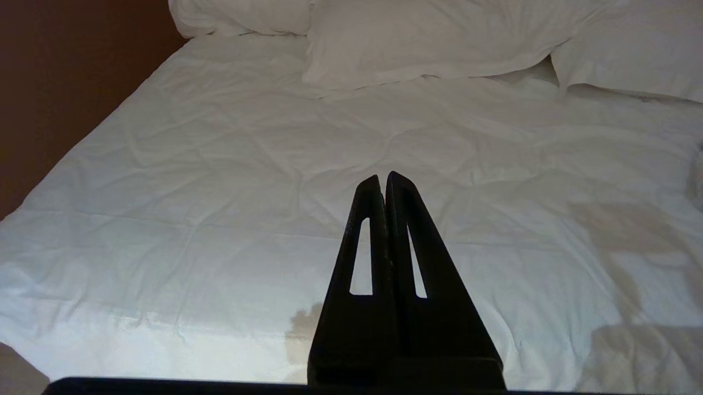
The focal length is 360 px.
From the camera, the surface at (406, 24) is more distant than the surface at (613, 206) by 28 cm.
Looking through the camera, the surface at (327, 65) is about 89 cm away.
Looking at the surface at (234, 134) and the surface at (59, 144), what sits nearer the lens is the surface at (234, 134).
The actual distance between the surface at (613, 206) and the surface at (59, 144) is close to 192 cm.
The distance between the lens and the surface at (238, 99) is 85 cm.
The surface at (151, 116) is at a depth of 80 cm.
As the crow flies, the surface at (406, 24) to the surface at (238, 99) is 44 cm.
